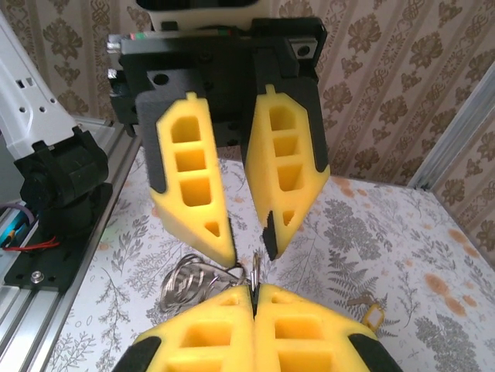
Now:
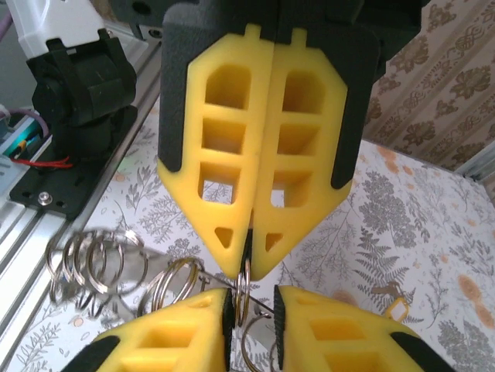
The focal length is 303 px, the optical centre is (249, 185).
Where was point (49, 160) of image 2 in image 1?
[37, 243]
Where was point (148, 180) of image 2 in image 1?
[129, 244]
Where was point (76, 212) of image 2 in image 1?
[67, 285]
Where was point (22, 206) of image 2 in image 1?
[17, 288]
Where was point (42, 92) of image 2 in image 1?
[29, 185]
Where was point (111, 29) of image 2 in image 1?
[82, 123]
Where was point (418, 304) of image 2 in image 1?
[393, 307]
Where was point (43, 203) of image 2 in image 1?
[36, 281]
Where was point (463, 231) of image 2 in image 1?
[421, 235]
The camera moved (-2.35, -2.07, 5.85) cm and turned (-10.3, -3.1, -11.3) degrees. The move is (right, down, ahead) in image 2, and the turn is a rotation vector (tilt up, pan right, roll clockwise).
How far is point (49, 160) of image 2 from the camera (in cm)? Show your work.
Same point in image 1: (37, 243)
Lens distortion: small
Without the rotation = (37, 243) rotated by (10.3, 3.1, 11.3) degrees = (60, 148)
Shift in y = 148 − 160 = -12 px
Pixels from centre = 148 − 185 = -37 px
Depth = (focal length × move down − pixels from centre × move ahead) ÷ shift = (303 × (-2.07) − (-37) × 5.85) ÷ (-12) = (-627.21 − (-216.45)) ÷ (-12) = -410.76 ÷ (-12) = 34.2 cm
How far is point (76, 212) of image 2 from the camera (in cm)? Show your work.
Same point in image 1: (67, 285)
Lens distortion: small
Without the rotation = (67, 285) rotated by (10.3, 3.1, 11.3) degrees = (84, 192)
Shift in y = 192 − 212 = -20 px
Pixels from centre = 192 − 185 = 7 px
Depth = (focal length × move down − pixels from centre × move ahead) ÷ shift = (303 × (-2.07) − 7 × 5.85) ÷ (-20) = (-627.21 − 40.95) ÷ (-20) = -668.16 ÷ (-20) = 33.4 cm
